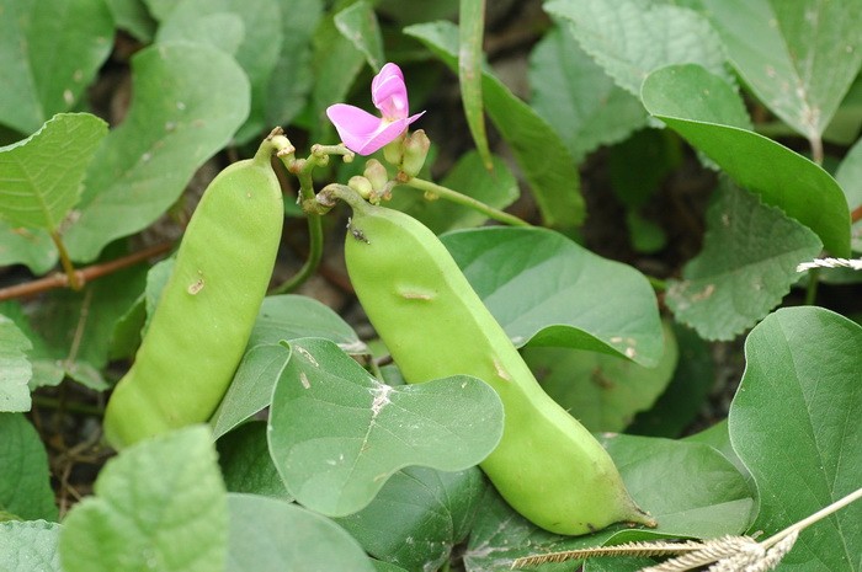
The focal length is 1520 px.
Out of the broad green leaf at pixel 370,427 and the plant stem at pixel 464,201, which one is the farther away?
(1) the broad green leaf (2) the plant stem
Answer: 2
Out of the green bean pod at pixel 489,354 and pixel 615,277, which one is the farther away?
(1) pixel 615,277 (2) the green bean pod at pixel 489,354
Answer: 1
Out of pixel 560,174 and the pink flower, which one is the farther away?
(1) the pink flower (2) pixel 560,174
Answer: 2
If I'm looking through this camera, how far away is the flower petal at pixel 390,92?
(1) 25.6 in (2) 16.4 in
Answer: 2
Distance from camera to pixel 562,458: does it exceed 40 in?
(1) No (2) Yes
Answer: 1
